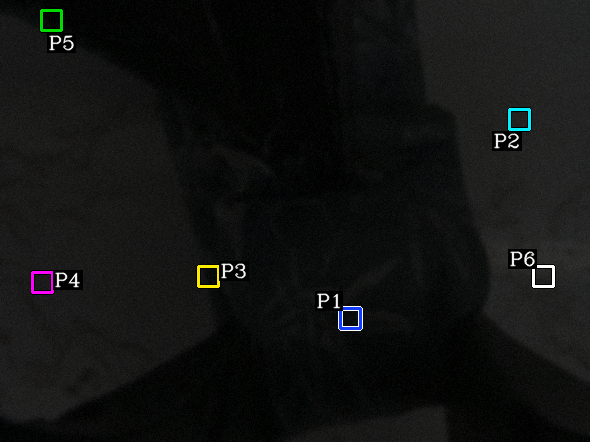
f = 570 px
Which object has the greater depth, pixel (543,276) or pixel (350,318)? Pixel (543,276).
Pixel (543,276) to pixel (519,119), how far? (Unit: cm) Around 4.8 cm.
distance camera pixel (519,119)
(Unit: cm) Around 15.7 cm.
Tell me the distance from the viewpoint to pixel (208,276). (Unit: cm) Around 16.9 cm.
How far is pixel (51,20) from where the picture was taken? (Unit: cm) Around 11.5 cm.
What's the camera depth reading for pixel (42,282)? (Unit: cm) Around 18.7 cm.
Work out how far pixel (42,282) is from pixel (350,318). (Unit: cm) Around 11.3 cm.
